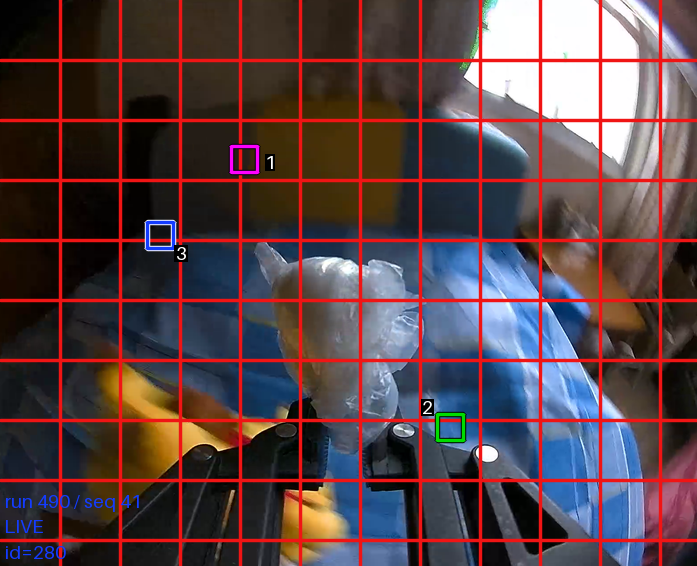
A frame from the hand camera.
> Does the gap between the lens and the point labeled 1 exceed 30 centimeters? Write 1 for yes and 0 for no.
1
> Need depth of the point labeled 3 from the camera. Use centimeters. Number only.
61.9
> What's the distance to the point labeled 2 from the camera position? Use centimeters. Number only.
35.4
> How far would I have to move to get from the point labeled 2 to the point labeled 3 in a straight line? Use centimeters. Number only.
81.4
